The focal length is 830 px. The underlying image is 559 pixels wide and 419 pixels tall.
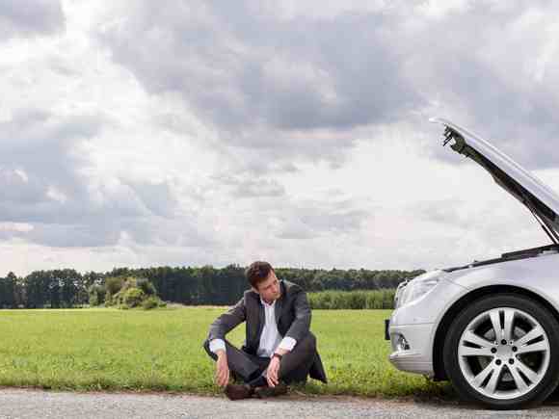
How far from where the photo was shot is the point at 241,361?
25.7ft

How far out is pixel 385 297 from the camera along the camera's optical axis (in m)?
36.9

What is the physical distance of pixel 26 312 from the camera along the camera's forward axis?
47.6 metres

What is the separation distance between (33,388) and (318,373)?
296 centimetres

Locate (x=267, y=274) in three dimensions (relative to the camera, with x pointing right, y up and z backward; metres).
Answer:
(-0.11, -0.60, -7.73)

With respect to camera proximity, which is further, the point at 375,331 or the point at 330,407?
the point at 375,331

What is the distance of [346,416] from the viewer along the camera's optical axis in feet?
22.1

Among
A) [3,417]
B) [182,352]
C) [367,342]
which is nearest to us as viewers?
[3,417]

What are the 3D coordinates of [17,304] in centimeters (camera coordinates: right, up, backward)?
(-2053, -749, -6480)

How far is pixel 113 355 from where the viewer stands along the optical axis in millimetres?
15352

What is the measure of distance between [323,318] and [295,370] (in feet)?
84.4

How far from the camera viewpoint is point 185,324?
103 ft

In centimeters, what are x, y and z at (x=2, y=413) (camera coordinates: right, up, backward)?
(-234, -172, -697)

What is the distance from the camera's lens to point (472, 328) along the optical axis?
7115 mm

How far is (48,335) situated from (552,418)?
19.6 meters

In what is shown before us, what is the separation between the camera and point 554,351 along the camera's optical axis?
276 inches

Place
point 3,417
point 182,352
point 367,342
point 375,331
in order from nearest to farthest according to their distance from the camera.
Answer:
point 3,417
point 182,352
point 367,342
point 375,331

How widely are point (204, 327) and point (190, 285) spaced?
28.3 meters

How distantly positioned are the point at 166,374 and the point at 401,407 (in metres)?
3.06

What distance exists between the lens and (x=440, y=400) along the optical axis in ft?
25.3

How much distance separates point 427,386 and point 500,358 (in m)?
1.33

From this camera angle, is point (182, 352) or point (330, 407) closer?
point (330, 407)

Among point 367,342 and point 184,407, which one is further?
point 367,342
